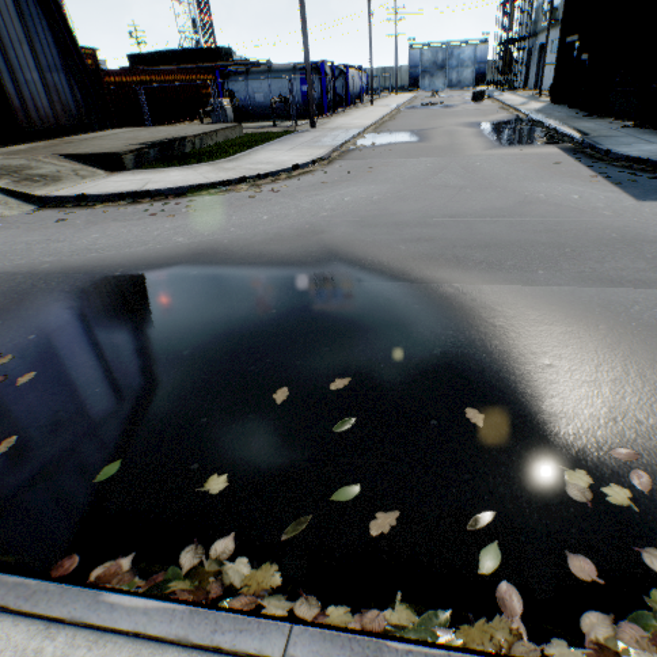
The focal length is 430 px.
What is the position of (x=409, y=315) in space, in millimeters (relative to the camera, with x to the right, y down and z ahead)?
(824, -133, 4299)

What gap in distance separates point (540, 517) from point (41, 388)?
3.83 metres

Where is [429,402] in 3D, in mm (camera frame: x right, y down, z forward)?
(751, 538, 3141)

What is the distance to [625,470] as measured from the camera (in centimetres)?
245

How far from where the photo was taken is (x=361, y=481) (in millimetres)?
2590

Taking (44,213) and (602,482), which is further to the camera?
(44,213)

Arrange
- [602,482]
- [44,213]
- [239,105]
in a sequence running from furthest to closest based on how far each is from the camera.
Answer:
[239,105] > [44,213] > [602,482]

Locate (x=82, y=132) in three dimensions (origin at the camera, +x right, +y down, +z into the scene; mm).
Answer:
(-10275, -8278, 18930)

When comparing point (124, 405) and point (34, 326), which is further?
point (34, 326)

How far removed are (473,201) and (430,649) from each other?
756cm

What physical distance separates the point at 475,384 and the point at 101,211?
8828 millimetres

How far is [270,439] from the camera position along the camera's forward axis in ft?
9.77

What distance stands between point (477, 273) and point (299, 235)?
2971 millimetres

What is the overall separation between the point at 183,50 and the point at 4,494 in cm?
6033

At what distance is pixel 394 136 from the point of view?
57.3 ft

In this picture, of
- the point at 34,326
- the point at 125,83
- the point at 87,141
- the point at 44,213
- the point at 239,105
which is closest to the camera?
the point at 34,326

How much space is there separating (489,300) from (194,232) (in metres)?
5.08

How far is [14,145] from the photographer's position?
15.8 metres

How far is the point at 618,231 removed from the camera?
5.92 meters

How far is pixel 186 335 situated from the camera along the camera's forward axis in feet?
14.2

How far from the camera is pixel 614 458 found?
2535 millimetres

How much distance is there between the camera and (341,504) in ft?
8.09

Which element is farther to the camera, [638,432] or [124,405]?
[124,405]
